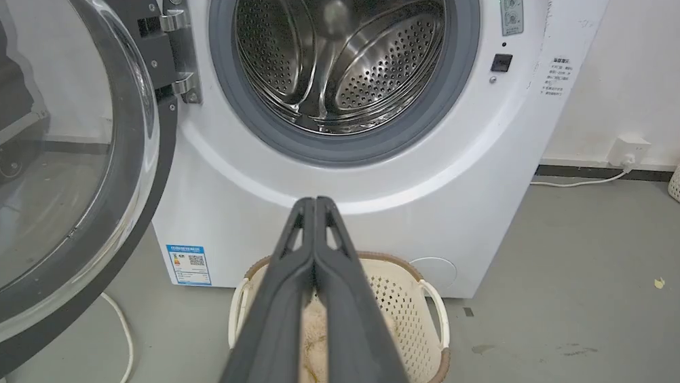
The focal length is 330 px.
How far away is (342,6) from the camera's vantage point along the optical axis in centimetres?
71.8

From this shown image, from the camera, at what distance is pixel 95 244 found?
0.296m

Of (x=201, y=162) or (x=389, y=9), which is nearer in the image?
(x=201, y=162)

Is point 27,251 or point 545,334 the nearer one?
point 27,251

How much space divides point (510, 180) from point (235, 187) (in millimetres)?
425

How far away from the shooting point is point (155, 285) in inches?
26.87

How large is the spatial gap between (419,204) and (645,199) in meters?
1.012

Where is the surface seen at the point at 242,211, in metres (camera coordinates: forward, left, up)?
(0.544, 0.162, -0.034)

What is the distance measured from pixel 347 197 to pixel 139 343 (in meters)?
0.459

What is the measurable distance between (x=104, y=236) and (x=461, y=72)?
452mm

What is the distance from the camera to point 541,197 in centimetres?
105.9

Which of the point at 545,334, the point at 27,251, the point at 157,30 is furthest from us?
the point at 545,334

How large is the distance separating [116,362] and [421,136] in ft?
2.077

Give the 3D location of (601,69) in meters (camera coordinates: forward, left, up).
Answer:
(0.959, -0.753, 0.351)

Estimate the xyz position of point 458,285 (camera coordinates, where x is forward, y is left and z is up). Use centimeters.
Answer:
(66.0, -23.0, -18.4)

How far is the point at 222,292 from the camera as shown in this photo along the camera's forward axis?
68.0 centimetres

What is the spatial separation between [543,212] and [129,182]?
1056 mm

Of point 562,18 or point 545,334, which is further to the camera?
point 545,334

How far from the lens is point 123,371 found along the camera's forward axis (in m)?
0.535

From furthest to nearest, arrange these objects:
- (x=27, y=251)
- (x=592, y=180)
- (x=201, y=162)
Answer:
(x=592, y=180) → (x=201, y=162) → (x=27, y=251)

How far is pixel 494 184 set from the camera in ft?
1.701

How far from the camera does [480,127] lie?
48.4 cm

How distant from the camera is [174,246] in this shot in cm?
58.8
